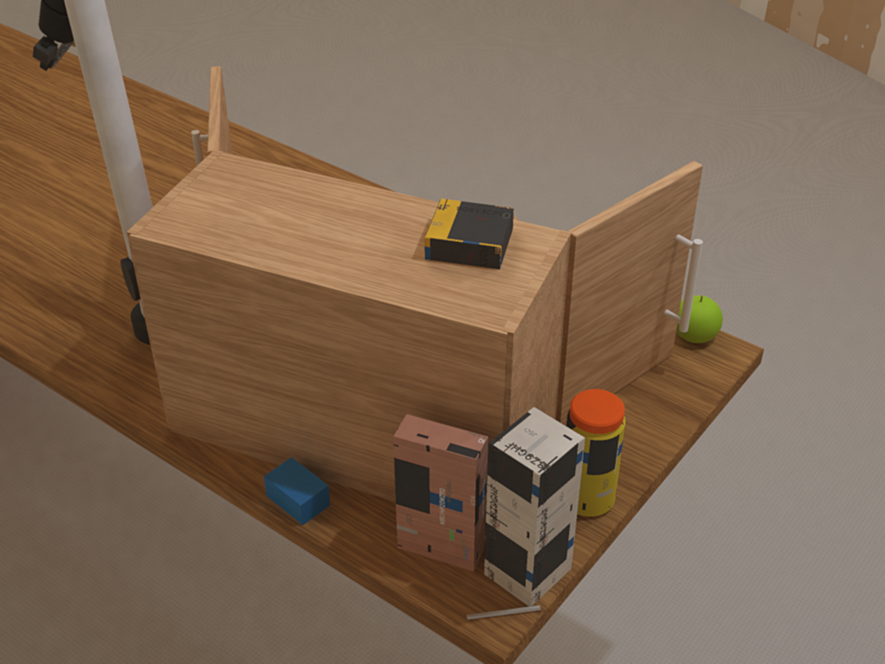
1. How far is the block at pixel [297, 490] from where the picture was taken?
Roughly 1.36 m.
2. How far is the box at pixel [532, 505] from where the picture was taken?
Roughly 1.17 m.
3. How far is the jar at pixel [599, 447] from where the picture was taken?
Roughly 1.29 m.
